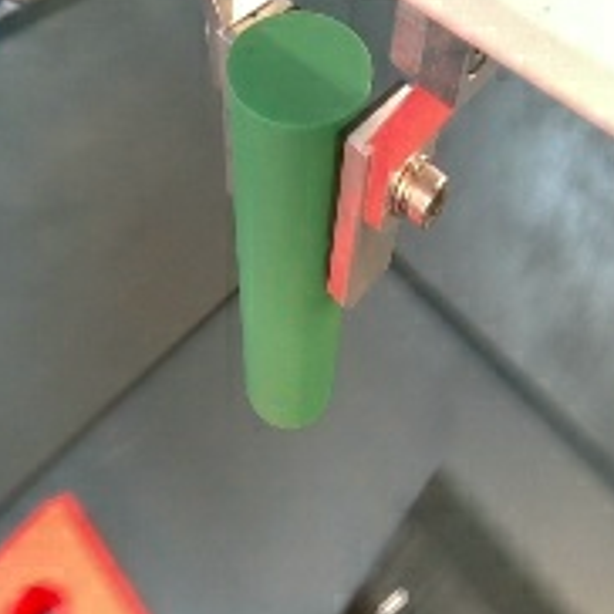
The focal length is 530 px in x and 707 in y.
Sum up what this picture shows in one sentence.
A gripper is holding a green cylinder above a grey surface, with a red-orange piece and a dark block shape nearby.
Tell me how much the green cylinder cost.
I can't tell what the green cylinder cost from a photo.
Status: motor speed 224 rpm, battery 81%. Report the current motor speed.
The motor speed is 224 rpm.
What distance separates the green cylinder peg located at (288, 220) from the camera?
12.7 centimetres
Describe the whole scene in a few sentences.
A green cylinder is held upright between metal gripper fingers, one of which has red parts and a shiny bolt. Below it are smooth grey surfaces with dark lines running along them. A blurry red-orange piece sits at the bottom left, and a dark block shape with a small metallic piece is near the bottom right.
